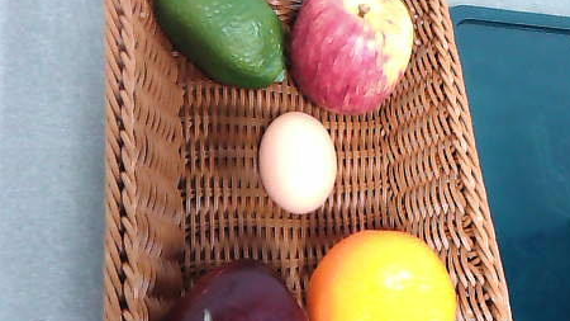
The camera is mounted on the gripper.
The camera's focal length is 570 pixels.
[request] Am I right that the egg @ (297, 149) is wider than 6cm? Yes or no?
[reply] No.
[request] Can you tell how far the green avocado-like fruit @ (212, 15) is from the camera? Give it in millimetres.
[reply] Roughly 311mm.
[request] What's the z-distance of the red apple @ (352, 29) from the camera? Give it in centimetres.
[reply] Roughly 31.2cm.
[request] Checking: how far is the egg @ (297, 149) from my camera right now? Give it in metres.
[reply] Roughly 0.315m.
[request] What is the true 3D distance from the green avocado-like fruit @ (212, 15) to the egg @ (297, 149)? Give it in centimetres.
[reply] Roughly 8.4cm.
